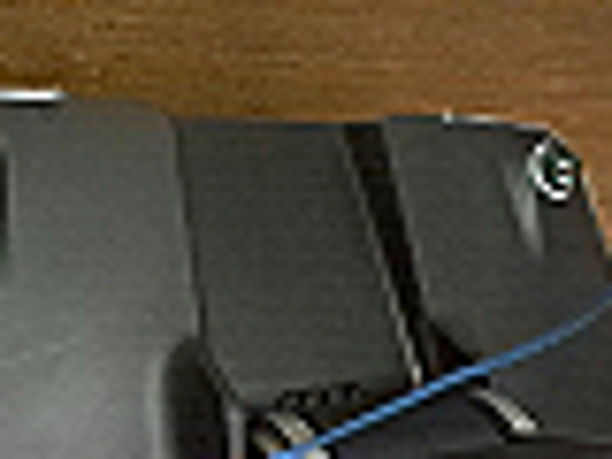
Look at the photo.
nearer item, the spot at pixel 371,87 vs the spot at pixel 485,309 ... spot at pixel 485,309
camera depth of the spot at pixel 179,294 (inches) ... 18.6
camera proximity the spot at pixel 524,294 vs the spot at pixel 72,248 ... spot at pixel 72,248
